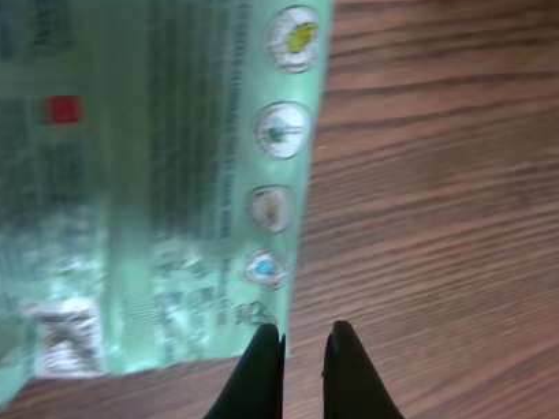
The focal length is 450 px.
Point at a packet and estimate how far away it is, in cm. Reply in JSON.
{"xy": [125, 56], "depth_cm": 8.9}
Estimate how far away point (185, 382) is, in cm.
14.6
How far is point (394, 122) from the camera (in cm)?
12.9
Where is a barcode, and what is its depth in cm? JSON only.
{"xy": [67, 320], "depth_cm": 10.7}
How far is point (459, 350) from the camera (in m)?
0.179
